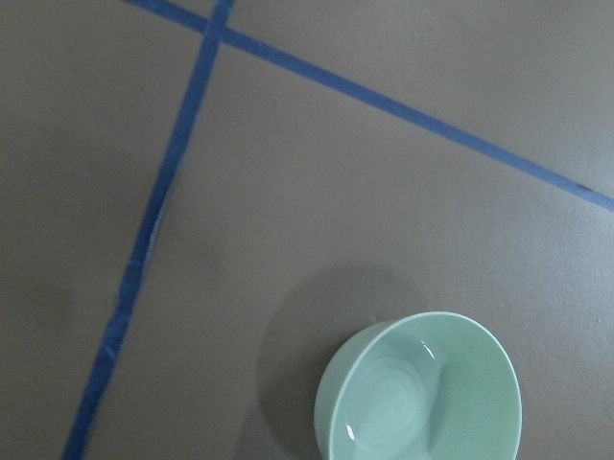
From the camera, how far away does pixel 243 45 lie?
243 mm

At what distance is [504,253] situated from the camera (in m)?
0.31

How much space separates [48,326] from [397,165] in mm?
207

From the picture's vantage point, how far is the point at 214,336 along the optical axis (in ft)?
0.77

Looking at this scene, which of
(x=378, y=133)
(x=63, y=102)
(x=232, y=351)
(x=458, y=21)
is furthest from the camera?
(x=458, y=21)

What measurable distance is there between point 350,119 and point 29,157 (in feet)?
0.55

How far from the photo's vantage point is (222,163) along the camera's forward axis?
0.23 m

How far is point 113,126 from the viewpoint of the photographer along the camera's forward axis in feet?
0.72

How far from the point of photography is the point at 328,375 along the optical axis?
9.88 inches

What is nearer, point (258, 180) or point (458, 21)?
point (258, 180)

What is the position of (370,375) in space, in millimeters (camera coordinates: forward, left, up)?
(262, -38, -84)

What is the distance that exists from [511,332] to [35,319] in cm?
28.6

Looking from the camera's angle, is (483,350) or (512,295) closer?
(483,350)

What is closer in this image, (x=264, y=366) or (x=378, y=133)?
(x=264, y=366)

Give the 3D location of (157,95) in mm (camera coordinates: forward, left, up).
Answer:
(226, 76, 70)

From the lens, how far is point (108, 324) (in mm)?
217

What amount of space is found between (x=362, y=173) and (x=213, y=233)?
0.09m

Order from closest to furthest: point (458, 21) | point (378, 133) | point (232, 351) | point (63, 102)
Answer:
point (63, 102)
point (232, 351)
point (378, 133)
point (458, 21)

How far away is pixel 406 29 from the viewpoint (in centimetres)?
27.9

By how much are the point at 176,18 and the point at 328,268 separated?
0.514 feet

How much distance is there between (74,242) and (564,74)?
34.4cm

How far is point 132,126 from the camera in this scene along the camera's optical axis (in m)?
0.22

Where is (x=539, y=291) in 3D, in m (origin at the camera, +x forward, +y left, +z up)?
(0.316, -0.165, -0.043)
